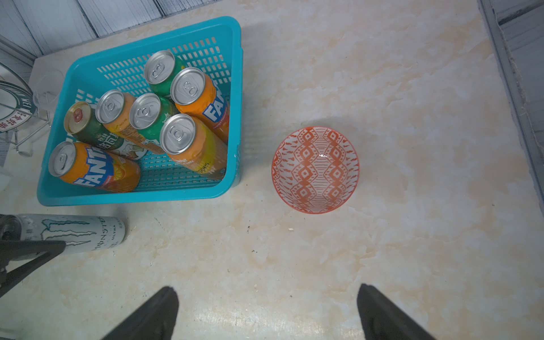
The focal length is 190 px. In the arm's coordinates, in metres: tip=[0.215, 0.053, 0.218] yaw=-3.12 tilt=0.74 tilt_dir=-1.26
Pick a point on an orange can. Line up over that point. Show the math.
Orange can: at (82, 164)
Going straight down, the gripper lands at: (303, 249)
Error right in the image ~ -0.319 m
Error up in the image ~ 0.113 m
Image right, in the arm's axes = (cos(yaw), sin(yaw)) = (cos(-3.12), sin(-3.12)) = (-1.000, -0.022)
Image up, in the arm's axes = (-sin(yaw), cos(yaw)) = (0.022, -1.000)
Move = error right * image right + error up * image up = -0.319 * (-1.000, -0.022) + 0.113 * (0.022, -1.000) = (0.321, -0.106) m
Goal = tip + move = (0.215, 0.053) + (0.321, -0.106) = (0.536, -0.053) m
Distance to move = sqrt(0.321**2 + (-0.106)**2) = 0.338 m
Lined up already (within 0.02 m)? 0.338 >= 0.02, so no
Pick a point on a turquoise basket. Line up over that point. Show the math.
Turquoise basket: at (204, 44)
Going straight down, the gripper lands at: (303, 249)
Error right in the image ~ -0.146 m
Error up in the image ~ 0.306 m
Image right, in the arm's axes = (cos(yaw), sin(yaw)) = (cos(-3.12), sin(-3.12)) = (-1.000, -0.022)
Image up, in the arm's axes = (-sin(yaw), cos(yaw)) = (0.022, -1.000)
Move = error right * image right + error up * image up = -0.146 * (-1.000, -0.022) + 0.306 * (0.022, -1.000) = (0.153, -0.303) m
Goal = tip + move = (0.215, 0.053) + (0.153, -0.303) = (0.368, -0.250) m
Distance to move = sqrt(0.153**2 + (-0.303)**2) = 0.339 m
Lined up already (within 0.02 m)? 0.339 >= 0.02, so no
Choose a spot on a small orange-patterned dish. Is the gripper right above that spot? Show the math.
Small orange-patterned dish: at (316, 161)
Going straight down, the gripper lands at: (303, 249)
Error right in the image ~ 0.025 m
Error up in the image ~ 0.124 m
Image right, in the arm's axes = (cos(yaw), sin(yaw)) = (cos(-3.12), sin(-3.12)) = (-1.000, -0.022)
Image up, in the arm's axes = (-sin(yaw), cos(yaw)) = (0.022, -1.000)
Move = error right * image right + error up * image up = 0.025 * (-1.000, -0.022) + 0.124 * (0.022, -1.000) = (-0.022, -0.125) m
Goal = tip + move = (0.215, 0.053) + (-0.022, -0.125) = (0.193, -0.072) m
Distance to move = sqrt((-0.022)**2 + (-0.125)**2) = 0.127 m
Lined up (within 0.02 m)? 0.127 >= 0.02, so no
